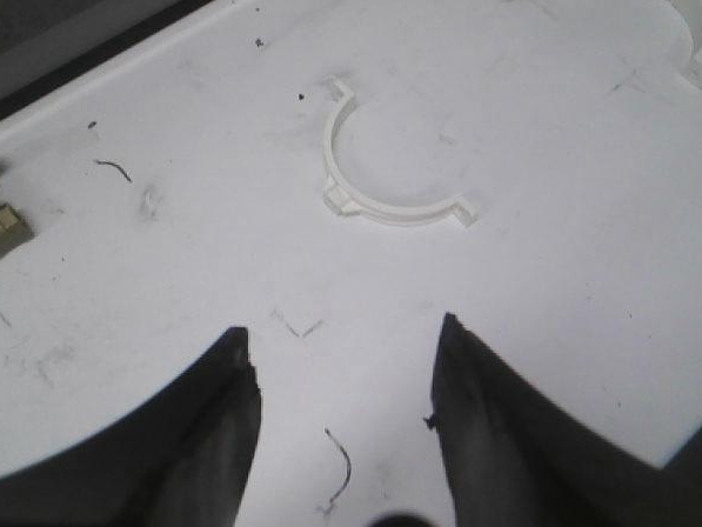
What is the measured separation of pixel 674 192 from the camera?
1.414ft

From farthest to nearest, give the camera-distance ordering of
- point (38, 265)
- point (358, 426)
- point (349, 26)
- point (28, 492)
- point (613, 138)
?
point (349, 26) > point (613, 138) > point (38, 265) > point (358, 426) > point (28, 492)

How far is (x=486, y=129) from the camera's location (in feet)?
1.46

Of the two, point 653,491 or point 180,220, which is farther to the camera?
point 180,220

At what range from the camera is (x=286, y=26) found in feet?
1.56

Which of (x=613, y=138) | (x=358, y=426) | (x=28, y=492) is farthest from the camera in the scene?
(x=613, y=138)

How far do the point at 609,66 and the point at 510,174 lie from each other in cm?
13.7

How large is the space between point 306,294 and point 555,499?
0.33 m

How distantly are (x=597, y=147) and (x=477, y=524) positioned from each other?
40.8 cm

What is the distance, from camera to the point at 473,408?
100mm

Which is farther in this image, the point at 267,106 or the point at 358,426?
the point at 267,106

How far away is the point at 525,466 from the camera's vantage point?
0.08m

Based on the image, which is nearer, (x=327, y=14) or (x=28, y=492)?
(x=28, y=492)

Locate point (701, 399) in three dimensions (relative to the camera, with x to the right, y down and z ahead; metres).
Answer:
(0.225, 0.087, 0.378)

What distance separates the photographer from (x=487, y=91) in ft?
1.50

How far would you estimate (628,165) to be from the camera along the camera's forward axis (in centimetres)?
43.8

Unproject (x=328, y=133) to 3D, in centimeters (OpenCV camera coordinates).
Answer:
(-1.7, -9.6, 42.1)

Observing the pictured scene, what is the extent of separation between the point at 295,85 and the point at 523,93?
18.3 cm

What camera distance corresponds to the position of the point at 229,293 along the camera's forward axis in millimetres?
396

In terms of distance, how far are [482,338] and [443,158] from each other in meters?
0.14

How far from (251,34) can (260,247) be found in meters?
0.19

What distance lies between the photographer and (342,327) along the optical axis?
0.39 metres

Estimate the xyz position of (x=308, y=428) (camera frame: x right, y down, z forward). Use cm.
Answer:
(-2.6, 10.3, 36.7)
